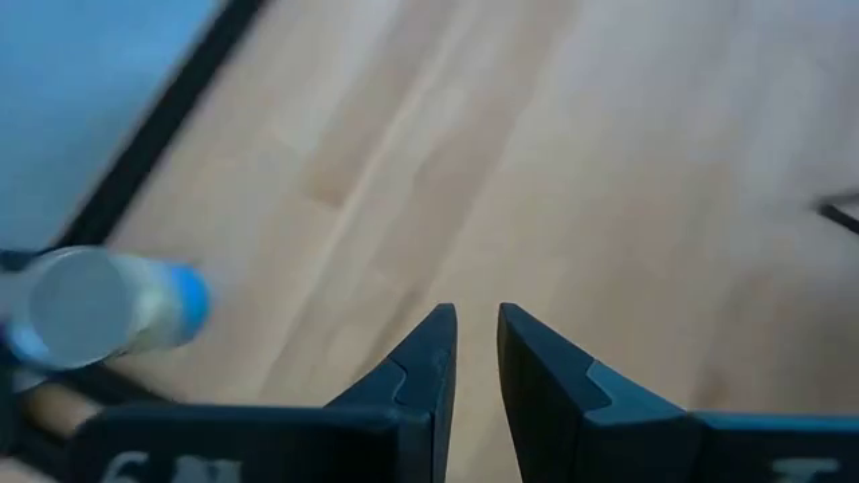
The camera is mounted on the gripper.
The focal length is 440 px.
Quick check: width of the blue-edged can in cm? ~6.3 centimetres
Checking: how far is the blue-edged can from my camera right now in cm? ~24.5 centimetres
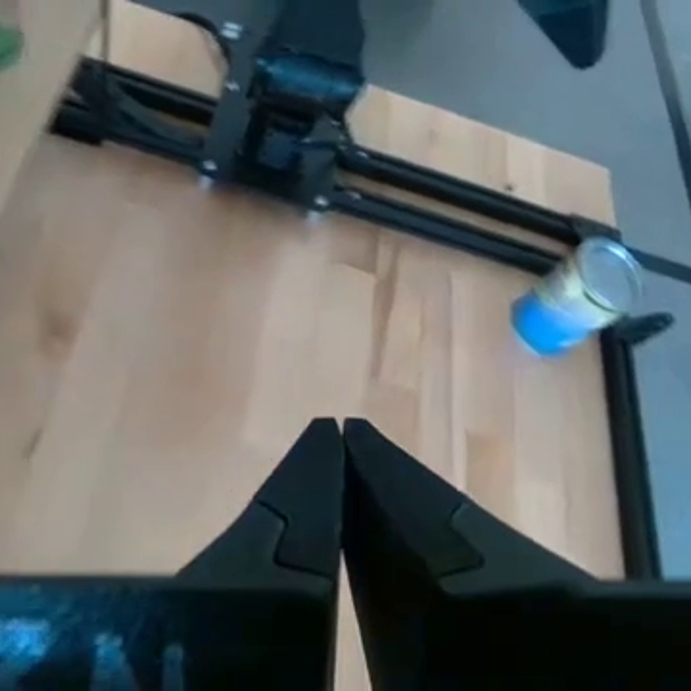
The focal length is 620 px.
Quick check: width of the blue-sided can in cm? ~6.3 centimetres
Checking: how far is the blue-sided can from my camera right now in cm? ~51.8 centimetres
